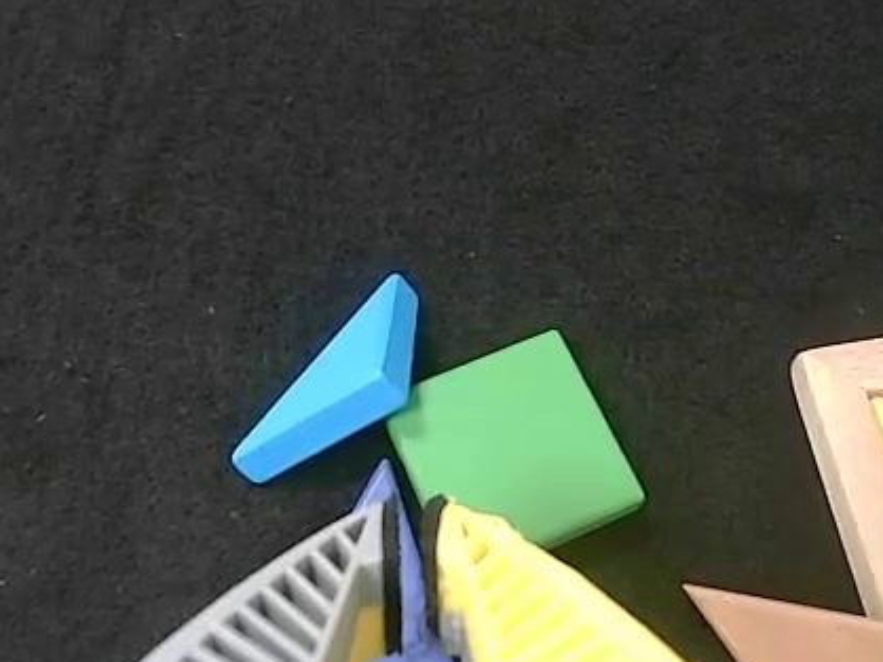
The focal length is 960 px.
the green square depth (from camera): 16.7 cm
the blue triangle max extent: 3.9 cm
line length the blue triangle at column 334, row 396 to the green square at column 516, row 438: 3.2 cm
